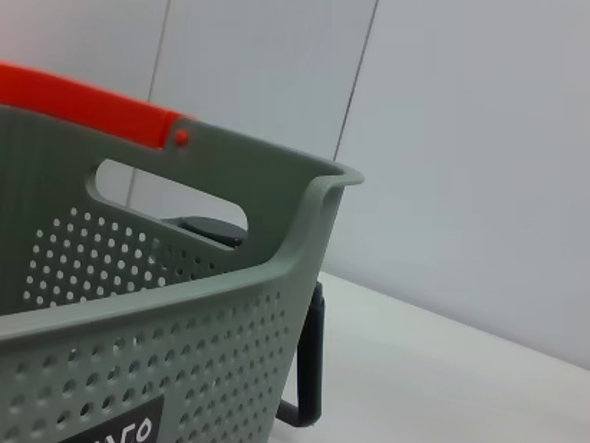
What's the camera depth reading for the black handle at (310, 355)?
roughly 53.4 cm

Which one's nearer, the surface at (253, 225) or the surface at (508, 111)?
the surface at (253, 225)

How far into the scene is the surface at (424, 248), counting from the camera?
roughly 98.2 cm

Which has the larger depth value, the surface at (543, 71) or the surface at (326, 170)?
the surface at (543, 71)

